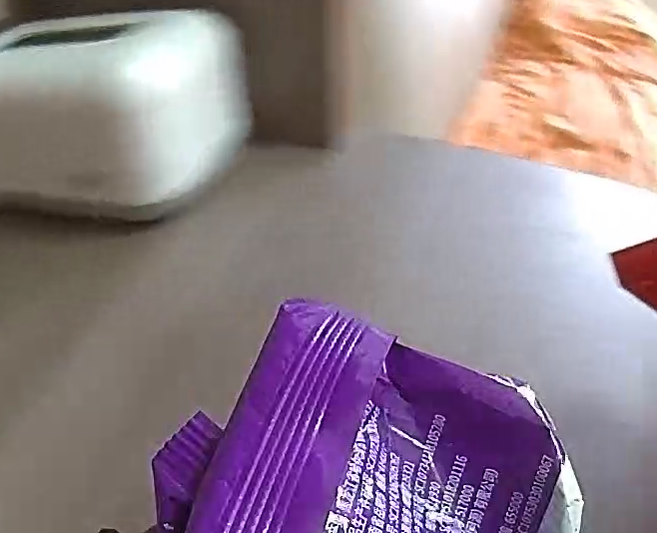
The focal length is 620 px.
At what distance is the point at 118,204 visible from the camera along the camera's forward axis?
30.0 cm

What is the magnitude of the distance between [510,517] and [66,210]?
29.3cm

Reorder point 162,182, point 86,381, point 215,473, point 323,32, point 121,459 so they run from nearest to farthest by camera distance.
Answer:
point 215,473 < point 121,459 < point 86,381 < point 162,182 < point 323,32

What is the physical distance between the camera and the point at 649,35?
1.371 m

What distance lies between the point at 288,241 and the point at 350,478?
21.5cm

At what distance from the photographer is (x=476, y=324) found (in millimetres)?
257

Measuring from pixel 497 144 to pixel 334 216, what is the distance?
23.61 inches

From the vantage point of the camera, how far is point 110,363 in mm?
242

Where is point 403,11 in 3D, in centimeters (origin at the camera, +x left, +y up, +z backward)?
(-7.7, 26.8, -59.9)

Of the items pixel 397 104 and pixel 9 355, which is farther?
pixel 397 104

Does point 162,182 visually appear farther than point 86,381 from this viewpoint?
Yes

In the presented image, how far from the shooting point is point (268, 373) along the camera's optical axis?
0.350ft

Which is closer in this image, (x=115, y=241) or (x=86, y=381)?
(x=86, y=381)

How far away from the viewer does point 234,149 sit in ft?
1.191

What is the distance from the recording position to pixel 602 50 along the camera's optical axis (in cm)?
130.4

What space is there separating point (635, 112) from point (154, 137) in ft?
3.519

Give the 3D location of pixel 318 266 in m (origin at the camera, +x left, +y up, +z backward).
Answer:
(0.005, 0.000, -0.288)

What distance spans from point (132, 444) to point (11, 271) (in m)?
0.142

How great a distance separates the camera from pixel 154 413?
8.73 inches

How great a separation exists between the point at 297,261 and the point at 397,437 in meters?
0.191

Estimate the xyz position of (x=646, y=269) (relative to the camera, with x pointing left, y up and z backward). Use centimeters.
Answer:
(-8.9, 0.2, -15.7)

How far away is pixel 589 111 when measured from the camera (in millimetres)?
1056

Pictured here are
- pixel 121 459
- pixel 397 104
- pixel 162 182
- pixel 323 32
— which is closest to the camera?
pixel 121 459
